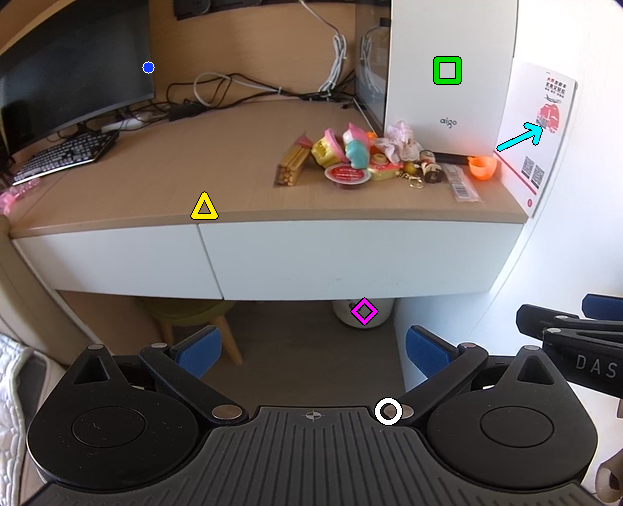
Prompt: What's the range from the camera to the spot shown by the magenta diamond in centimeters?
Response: 112.3

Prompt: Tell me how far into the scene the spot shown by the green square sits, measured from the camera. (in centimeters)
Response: 32.6

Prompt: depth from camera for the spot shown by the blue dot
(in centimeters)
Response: 53.5

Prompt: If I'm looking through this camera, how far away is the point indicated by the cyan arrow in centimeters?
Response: 27.8

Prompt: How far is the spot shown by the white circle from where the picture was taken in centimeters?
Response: 6.2

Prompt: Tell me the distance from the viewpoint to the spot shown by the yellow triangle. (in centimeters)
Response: 35.8

